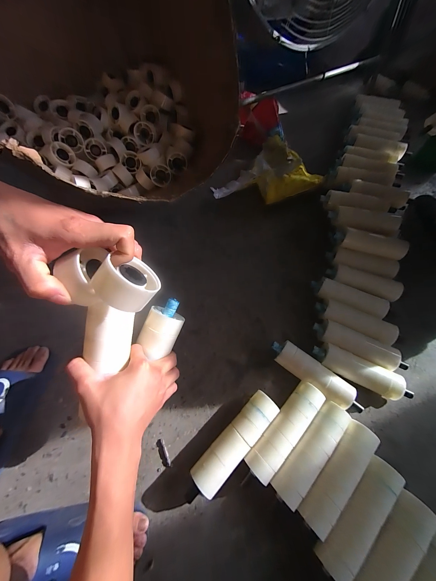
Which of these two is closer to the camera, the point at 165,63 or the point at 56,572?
the point at 56,572

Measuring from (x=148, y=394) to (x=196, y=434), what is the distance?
0.920 feet

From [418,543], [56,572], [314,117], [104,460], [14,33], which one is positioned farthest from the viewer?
[314,117]

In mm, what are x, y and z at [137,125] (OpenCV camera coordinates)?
(-245, -501, 649)

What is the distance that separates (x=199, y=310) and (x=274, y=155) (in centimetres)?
72.4

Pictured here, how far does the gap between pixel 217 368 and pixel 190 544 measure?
0.321 meters

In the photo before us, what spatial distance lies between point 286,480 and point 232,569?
0.186 meters

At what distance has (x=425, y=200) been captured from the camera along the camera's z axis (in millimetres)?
784

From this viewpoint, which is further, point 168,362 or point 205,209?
point 205,209

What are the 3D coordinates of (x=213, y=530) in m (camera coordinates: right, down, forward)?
(-0.010, 0.470, 0.418)

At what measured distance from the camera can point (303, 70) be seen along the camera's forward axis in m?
1.002

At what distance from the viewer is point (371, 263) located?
0.625 m

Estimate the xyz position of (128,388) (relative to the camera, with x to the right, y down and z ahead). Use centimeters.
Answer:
(-11.0, 12.0, 26.2)

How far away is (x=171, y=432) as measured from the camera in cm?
48.1

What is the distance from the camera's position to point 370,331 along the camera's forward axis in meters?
0.542

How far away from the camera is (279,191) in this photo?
715 millimetres

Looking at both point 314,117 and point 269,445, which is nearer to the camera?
point 269,445

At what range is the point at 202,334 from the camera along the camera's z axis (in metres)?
0.607

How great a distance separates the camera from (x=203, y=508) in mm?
426

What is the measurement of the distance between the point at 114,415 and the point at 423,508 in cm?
58.3

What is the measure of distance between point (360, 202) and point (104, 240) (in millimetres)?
779

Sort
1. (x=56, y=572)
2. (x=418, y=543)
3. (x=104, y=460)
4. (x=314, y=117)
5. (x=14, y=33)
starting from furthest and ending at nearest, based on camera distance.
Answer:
(x=314, y=117), (x=14, y=33), (x=418, y=543), (x=56, y=572), (x=104, y=460)

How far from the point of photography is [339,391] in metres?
0.471
